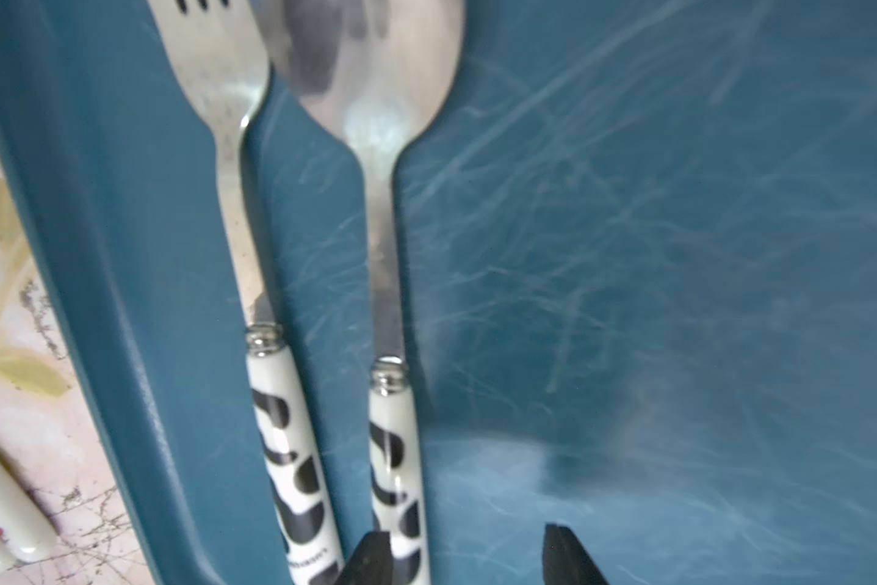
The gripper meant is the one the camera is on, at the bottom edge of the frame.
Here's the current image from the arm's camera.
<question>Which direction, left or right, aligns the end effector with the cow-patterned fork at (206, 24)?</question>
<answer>left</answer>
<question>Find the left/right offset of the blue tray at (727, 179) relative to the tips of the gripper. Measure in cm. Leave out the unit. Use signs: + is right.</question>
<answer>+5.1</answer>
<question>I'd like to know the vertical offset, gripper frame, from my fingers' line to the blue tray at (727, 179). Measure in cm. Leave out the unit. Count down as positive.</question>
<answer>-7.5</answer>
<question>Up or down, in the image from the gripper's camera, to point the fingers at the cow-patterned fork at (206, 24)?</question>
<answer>up</answer>
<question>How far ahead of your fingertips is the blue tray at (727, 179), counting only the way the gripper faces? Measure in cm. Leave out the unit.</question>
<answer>2.1</answer>
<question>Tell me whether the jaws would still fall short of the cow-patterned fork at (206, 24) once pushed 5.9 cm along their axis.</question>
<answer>no</answer>
